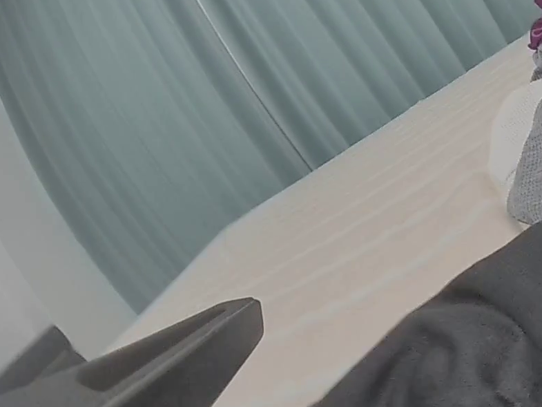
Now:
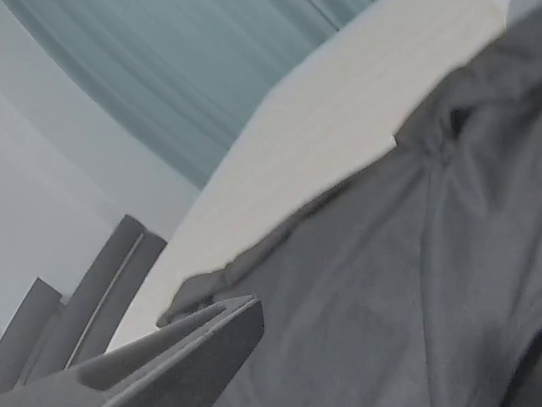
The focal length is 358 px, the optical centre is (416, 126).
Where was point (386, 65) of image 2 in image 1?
[340, 237]
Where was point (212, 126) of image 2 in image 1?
[162, 251]
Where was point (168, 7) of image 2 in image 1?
[140, 116]
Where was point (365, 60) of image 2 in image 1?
[321, 220]
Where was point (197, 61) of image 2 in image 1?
[158, 178]
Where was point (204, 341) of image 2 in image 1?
on the gripper
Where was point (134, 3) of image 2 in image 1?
[108, 102]
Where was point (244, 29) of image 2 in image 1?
[212, 154]
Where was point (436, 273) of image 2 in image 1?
out of view
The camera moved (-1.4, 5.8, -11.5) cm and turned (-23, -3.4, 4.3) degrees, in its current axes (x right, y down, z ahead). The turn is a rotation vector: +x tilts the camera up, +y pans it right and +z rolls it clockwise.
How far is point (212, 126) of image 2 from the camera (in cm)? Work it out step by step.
In image 1: (162, 251)
Lens distortion: too large to triangulate
Estimated depth ≈ 195.3 cm
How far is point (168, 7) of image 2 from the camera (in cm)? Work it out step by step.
In image 1: (140, 116)
Lens distortion: too large to triangulate
Estimated depth ≈ 153.4 cm
